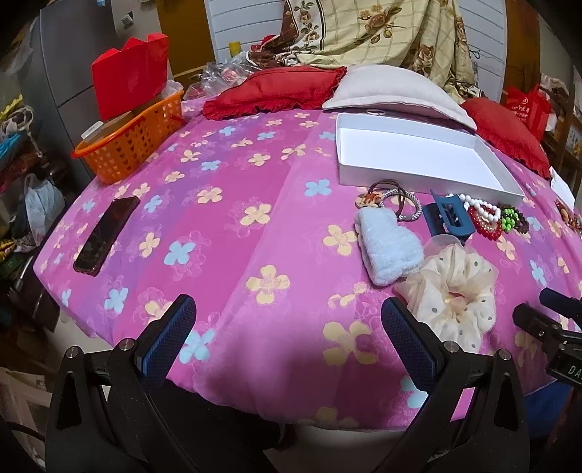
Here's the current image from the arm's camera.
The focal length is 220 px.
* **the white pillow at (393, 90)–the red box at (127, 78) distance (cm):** 61
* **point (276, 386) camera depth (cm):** 15
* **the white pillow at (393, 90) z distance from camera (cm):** 42
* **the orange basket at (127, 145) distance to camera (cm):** 35
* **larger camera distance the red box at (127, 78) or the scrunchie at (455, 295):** red box
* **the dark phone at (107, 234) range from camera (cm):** 27
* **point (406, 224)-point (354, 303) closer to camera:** point (354, 303)
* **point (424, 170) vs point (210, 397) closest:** point (210, 397)
